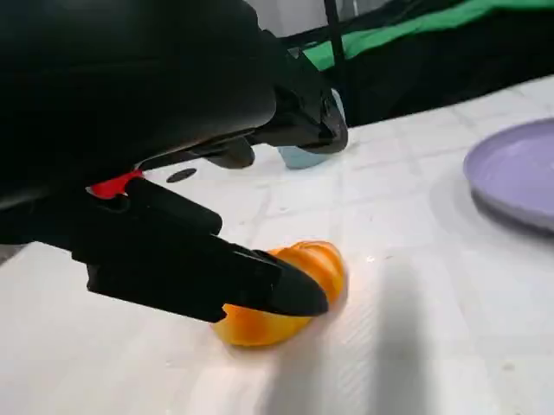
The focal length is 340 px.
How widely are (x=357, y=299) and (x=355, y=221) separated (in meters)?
0.11

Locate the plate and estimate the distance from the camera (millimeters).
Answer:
(519, 169), 319 millimeters

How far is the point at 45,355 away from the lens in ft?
0.93

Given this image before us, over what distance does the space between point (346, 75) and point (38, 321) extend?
0.69m

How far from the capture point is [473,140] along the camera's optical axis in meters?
0.42

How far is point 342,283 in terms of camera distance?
24.7cm

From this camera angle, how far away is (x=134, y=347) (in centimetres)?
26.5

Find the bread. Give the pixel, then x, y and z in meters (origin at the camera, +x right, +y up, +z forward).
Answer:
(322, 264), at (0.028, -0.039, 0.238)

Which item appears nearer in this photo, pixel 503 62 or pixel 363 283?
pixel 363 283

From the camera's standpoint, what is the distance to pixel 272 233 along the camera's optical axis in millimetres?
359

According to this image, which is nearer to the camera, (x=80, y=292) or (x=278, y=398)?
(x=278, y=398)

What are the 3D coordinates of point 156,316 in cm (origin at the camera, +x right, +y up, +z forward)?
(-10.8, -9.2, 29.2)

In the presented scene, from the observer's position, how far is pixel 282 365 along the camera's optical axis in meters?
0.21

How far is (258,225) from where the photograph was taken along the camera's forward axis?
1.254 feet

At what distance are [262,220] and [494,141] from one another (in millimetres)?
259

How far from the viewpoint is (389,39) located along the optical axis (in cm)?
71.2

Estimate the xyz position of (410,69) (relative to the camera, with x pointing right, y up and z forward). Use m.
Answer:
(0.279, 0.302, 0.731)

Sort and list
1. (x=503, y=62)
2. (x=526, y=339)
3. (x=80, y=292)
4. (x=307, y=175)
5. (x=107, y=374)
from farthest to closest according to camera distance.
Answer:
(x=503, y=62)
(x=307, y=175)
(x=80, y=292)
(x=107, y=374)
(x=526, y=339)

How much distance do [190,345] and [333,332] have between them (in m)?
0.11
